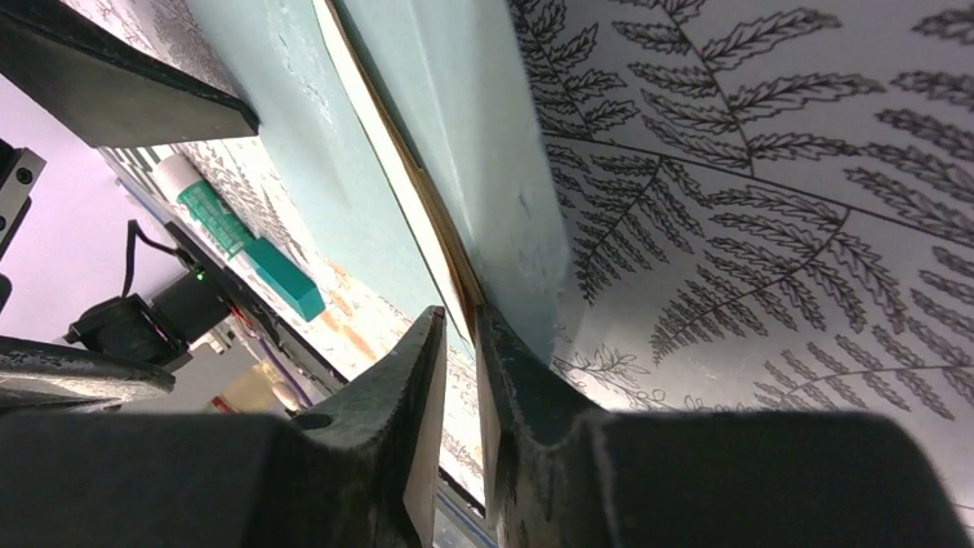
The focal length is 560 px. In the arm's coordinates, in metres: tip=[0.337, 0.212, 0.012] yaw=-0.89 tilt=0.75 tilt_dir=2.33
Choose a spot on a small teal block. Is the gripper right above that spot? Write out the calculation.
Small teal block: pixel (296, 288)
Going straight down, the gripper lands at: (483, 295)
Error right in the image ~ -0.124 m
Error up in the image ~ -0.118 m
Image right, in the arm's axes = (cos(yaw), sin(yaw)) = (cos(-0.89), sin(-0.89)) = (0.629, -0.777)
Image up, in the arm's axes = (-sin(yaw), cos(yaw)) = (0.777, 0.629)
Move = error right * image right + error up * image up = -0.124 * (0.629, -0.777) + (-0.118) * (0.777, 0.629) = (-0.170, 0.022) m
Target = tip + move = (0.337, 0.212) + (-0.170, 0.022) = (0.167, 0.234) m
Length of the move = sqrt((-0.170)**2 + 0.022**2) = 0.171 m
Lined up (within 0.02 m)? 0.171 >= 0.02, so no
